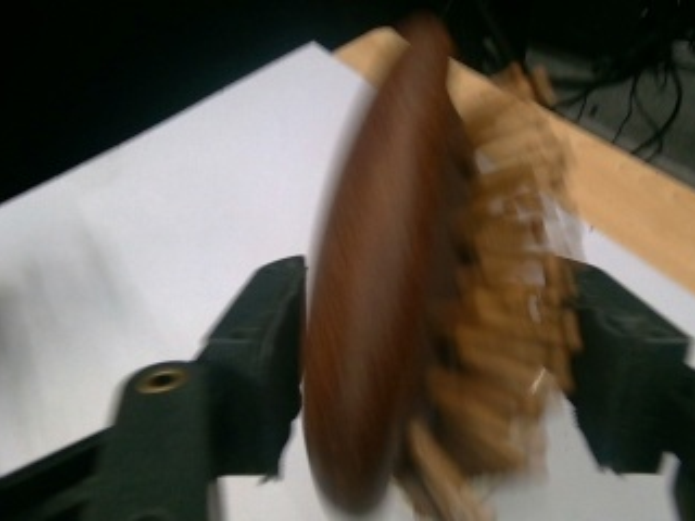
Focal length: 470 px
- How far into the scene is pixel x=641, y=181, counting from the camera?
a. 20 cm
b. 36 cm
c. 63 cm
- b
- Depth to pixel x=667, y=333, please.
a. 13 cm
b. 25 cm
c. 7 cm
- c
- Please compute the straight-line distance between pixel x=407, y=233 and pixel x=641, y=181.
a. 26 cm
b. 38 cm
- b
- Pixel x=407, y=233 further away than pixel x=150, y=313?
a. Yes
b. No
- b
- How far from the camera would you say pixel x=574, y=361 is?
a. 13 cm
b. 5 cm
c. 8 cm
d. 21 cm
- c
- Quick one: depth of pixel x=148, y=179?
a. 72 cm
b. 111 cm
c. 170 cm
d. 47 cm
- d
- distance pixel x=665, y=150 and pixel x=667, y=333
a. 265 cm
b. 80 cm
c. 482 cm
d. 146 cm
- d
